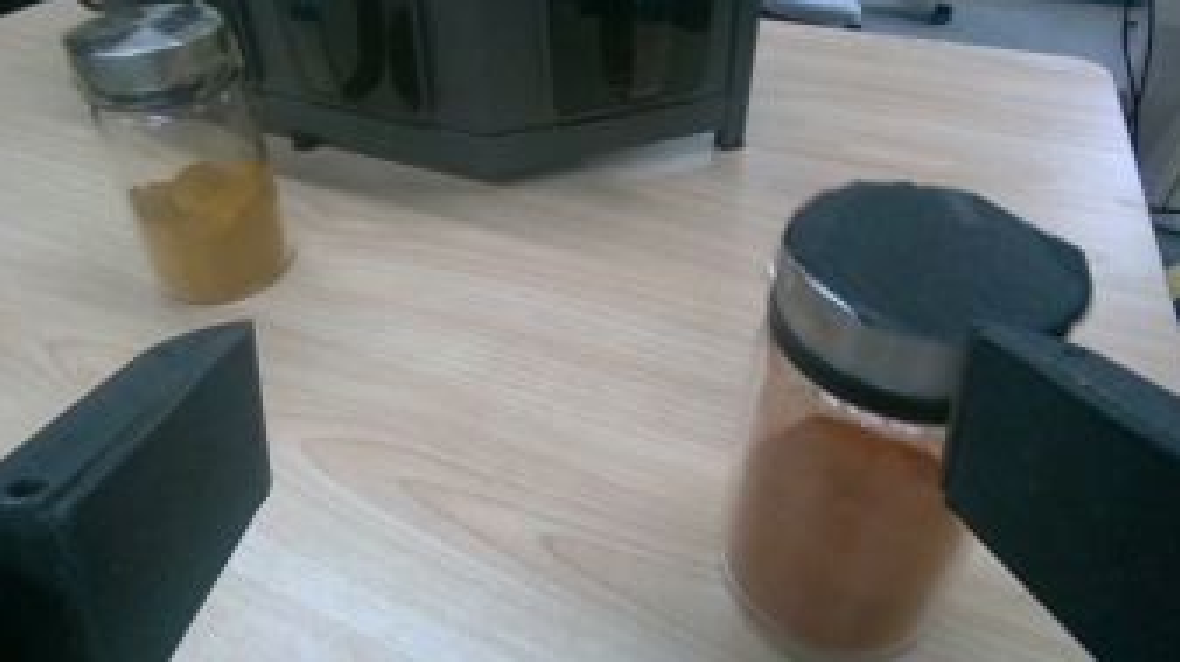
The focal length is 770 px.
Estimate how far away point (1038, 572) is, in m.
0.084
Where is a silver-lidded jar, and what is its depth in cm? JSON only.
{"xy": [912, 264], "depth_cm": 16.0}
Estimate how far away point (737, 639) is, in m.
0.219
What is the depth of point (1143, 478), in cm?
7.0
